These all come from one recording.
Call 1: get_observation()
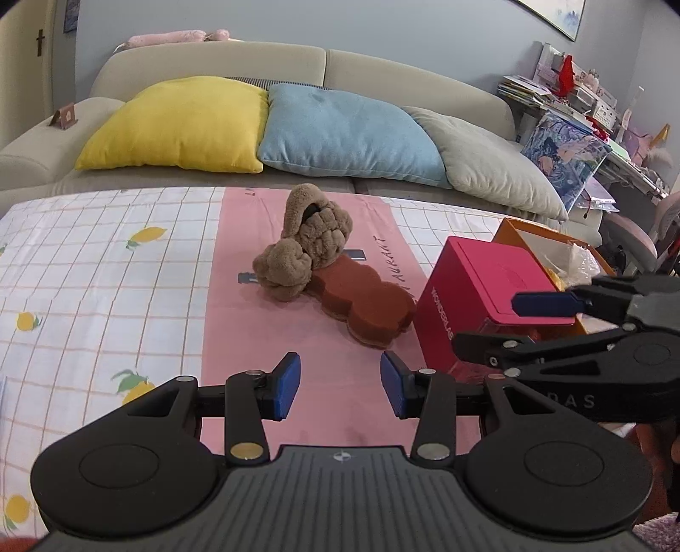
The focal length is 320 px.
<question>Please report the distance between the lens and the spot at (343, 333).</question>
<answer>~34.6 cm.</answer>
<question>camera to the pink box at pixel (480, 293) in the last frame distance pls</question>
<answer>~25.1 cm.</answer>
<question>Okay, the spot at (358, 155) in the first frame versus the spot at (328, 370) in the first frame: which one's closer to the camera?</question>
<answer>The spot at (328, 370) in the first frame.</answer>
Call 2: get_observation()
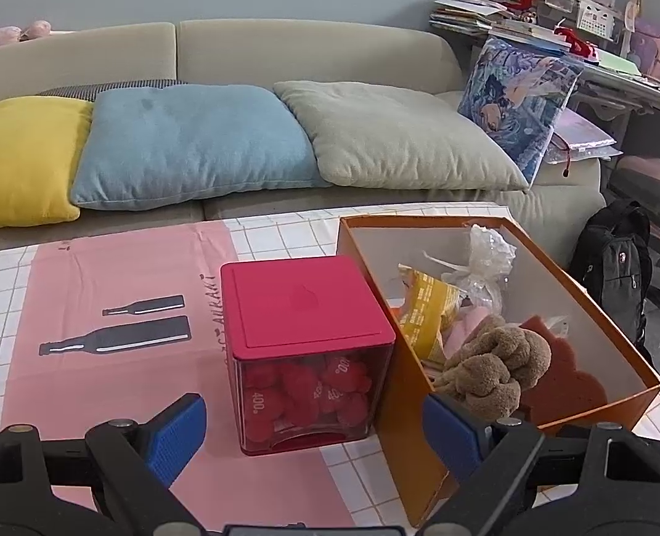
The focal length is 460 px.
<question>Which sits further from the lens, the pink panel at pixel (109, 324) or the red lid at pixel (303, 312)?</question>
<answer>The pink panel.</answer>
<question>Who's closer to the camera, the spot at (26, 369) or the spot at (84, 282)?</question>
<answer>The spot at (26, 369).</answer>
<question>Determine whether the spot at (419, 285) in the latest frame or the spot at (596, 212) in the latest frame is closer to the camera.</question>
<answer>The spot at (419, 285) in the latest frame.</answer>
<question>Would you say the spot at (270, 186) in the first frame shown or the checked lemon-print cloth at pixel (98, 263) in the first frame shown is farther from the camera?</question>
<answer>The spot at (270, 186) in the first frame shown.</answer>
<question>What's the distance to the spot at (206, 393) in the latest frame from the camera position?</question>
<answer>~41.6 cm.</answer>
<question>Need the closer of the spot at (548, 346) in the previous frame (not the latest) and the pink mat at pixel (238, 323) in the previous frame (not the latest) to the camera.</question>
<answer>The spot at (548, 346) in the previous frame (not the latest).</answer>
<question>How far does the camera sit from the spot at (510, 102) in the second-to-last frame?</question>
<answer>~130.3 cm.</answer>
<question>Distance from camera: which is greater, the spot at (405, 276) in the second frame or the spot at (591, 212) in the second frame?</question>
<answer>The spot at (591, 212) in the second frame.</answer>
